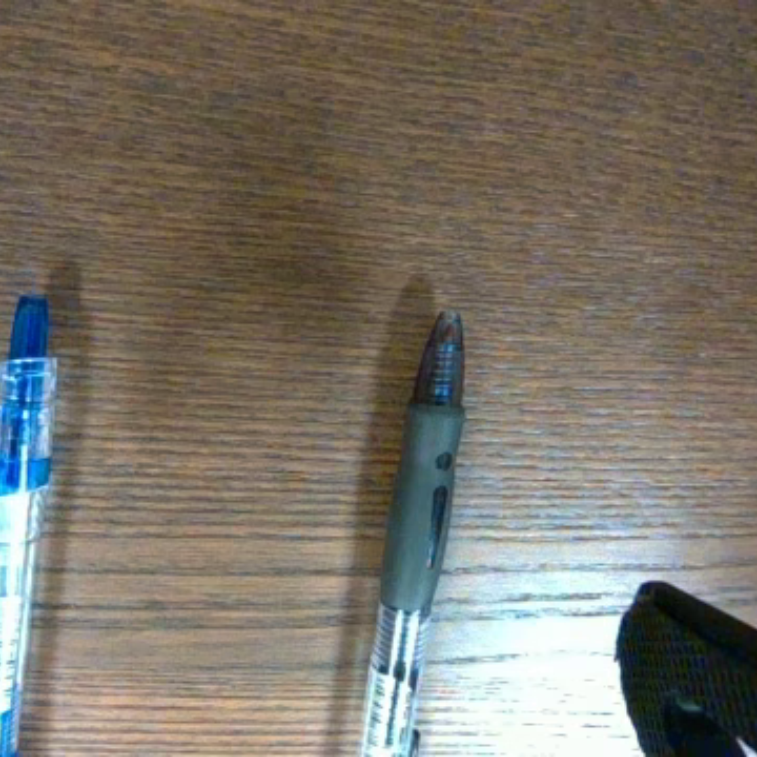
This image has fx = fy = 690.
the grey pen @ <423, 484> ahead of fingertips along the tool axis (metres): 0.034
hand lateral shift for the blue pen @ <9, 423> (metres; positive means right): -0.049
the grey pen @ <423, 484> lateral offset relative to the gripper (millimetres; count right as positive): 23
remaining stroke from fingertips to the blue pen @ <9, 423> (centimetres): 3.0
